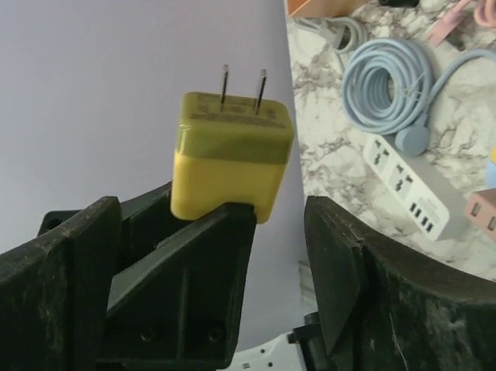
For the quickest grab of the power strip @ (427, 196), should the gripper parked at the right or left edge of the picture be used? -> right
Viewing the camera frame correctly, on which side of the gripper is the power strip, left or right? -> right
